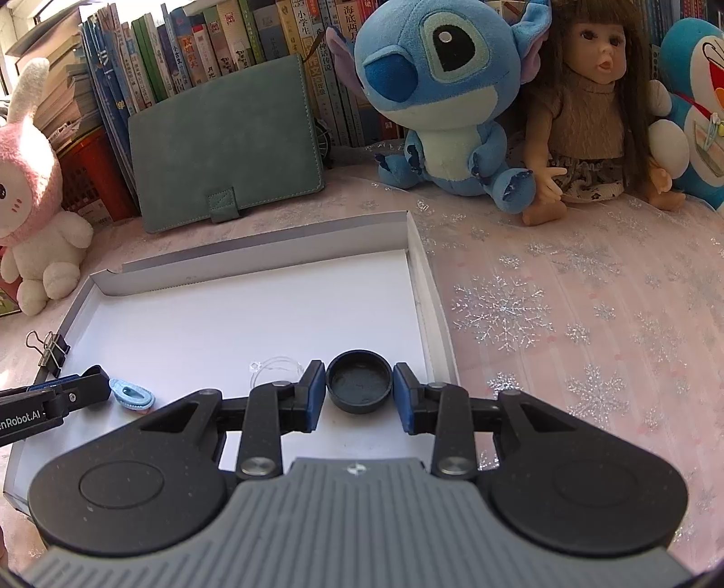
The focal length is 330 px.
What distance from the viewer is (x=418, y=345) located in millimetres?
186

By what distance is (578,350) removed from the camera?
0.546 ft

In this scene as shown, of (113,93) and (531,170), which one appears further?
(113,93)

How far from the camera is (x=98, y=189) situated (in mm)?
341

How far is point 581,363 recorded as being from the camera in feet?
0.527

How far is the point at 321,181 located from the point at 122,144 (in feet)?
0.917

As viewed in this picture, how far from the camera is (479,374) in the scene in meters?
0.172

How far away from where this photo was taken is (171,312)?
0.238 m

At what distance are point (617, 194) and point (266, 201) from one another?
0.351 m

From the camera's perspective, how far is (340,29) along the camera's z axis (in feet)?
0.926

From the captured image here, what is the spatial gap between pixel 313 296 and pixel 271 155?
16.6 cm

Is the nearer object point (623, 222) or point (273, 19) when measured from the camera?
point (623, 222)

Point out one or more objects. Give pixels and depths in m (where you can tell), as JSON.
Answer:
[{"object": "doll", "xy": [588, 104], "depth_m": 0.216}, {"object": "blue plush", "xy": [444, 94], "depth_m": 0.202}, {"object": "black binder clip", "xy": [52, 346]}, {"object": "light blue hair clip", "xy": [131, 395], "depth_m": 0.176}]

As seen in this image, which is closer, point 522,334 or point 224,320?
point 522,334

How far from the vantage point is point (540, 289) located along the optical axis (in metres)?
0.203

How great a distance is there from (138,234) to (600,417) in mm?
472

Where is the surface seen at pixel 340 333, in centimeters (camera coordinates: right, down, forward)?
(-1.0, 2.7, 20.0)

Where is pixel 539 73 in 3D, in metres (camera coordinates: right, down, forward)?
(0.154, -0.182, 0.213)
